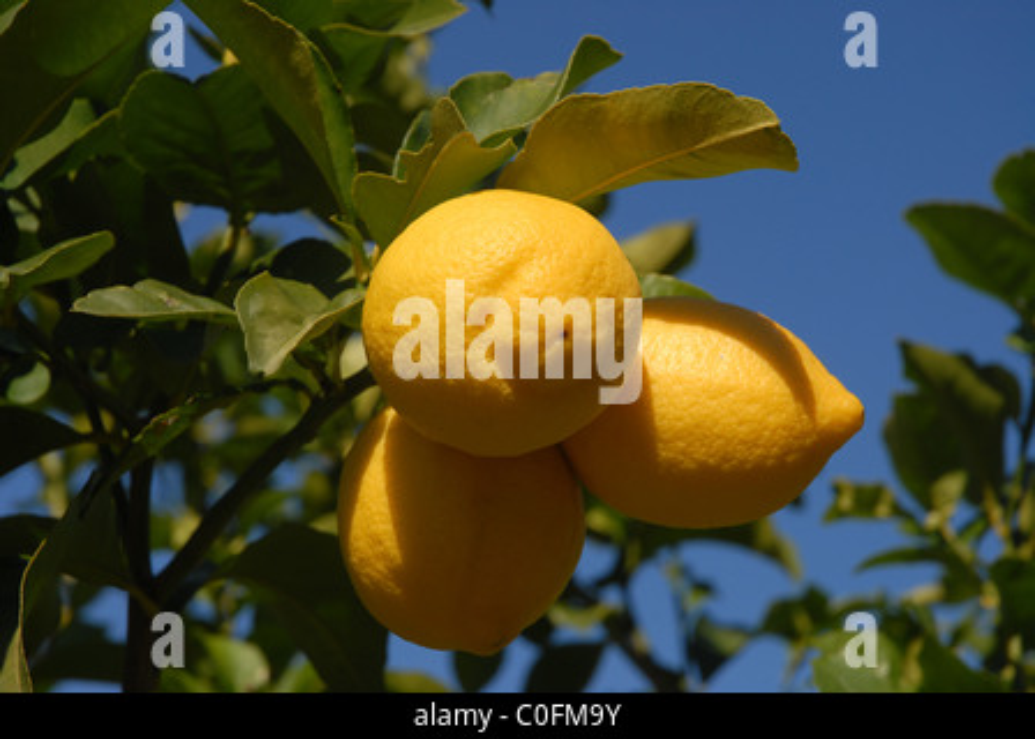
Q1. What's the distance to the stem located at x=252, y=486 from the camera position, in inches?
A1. 19.8 in

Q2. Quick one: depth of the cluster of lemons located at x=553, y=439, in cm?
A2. 43.9 cm

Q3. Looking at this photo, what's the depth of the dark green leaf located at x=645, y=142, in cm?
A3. 45.6 cm

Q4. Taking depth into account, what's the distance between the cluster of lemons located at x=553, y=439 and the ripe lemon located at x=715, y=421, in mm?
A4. 48 mm

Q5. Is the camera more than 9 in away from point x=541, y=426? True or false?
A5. true

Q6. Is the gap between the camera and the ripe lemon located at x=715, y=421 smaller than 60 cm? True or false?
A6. true

